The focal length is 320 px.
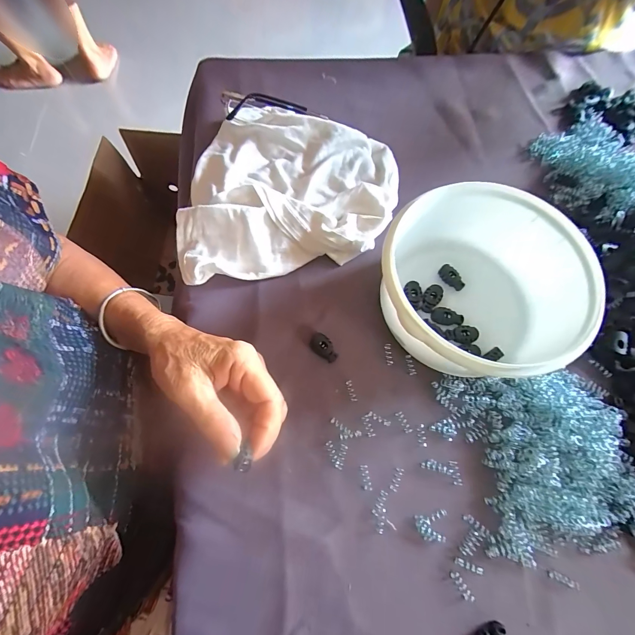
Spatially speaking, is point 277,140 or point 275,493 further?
point 277,140

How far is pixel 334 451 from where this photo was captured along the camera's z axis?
0.861ft

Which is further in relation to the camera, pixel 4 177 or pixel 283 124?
pixel 283 124

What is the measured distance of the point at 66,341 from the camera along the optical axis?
9.69 inches

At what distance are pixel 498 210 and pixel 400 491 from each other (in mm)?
250

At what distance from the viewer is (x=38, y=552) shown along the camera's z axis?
0.187 metres

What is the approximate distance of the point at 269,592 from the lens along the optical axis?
0.231 meters

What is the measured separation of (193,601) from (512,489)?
24.8 cm

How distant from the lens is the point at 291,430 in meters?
0.265

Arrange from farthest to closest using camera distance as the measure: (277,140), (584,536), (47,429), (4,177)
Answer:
(277,140)
(4,177)
(584,536)
(47,429)

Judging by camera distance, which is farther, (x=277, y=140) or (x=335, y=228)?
(x=277, y=140)

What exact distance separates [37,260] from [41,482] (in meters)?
0.172

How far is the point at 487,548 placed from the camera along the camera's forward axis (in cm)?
23.8

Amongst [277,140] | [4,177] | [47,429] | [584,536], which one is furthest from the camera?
[277,140]

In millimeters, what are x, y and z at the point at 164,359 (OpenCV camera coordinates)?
(-108, 30, 227)

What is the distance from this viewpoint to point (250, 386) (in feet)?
0.729

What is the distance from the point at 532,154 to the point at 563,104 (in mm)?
103

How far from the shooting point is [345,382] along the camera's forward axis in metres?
0.283

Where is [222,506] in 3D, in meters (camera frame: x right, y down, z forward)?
(-0.072, 0.145, 0.245)

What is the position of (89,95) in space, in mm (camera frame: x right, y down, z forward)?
(-829, -807, 1159)

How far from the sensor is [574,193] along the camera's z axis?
13.64 inches

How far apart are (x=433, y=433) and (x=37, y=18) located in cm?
157.4

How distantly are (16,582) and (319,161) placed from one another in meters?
0.387
